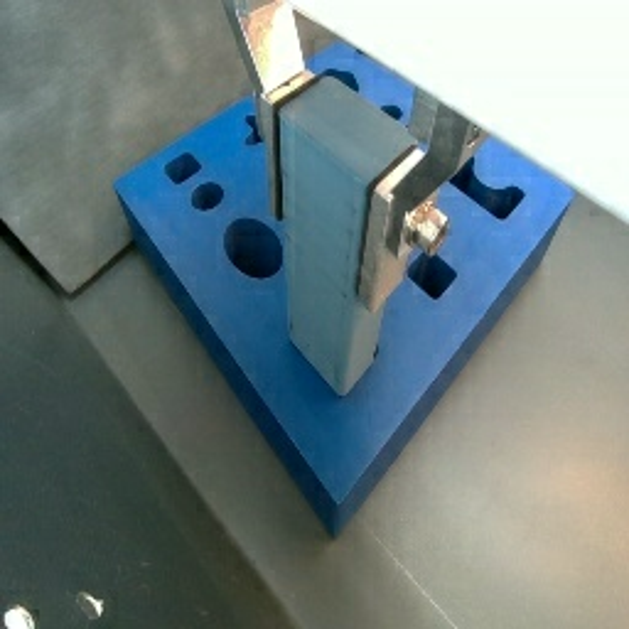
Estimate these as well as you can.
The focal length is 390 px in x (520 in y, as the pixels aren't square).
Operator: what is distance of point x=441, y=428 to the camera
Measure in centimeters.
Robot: 23.5 cm
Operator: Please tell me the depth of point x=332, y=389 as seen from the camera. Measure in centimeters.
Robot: 19.2 cm
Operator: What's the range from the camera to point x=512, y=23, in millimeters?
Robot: 65 mm
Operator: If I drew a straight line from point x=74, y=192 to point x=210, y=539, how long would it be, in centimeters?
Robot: 22.0 cm
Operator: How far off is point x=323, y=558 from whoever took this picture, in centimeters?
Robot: 20.3 cm
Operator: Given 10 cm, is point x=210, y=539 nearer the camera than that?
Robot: No
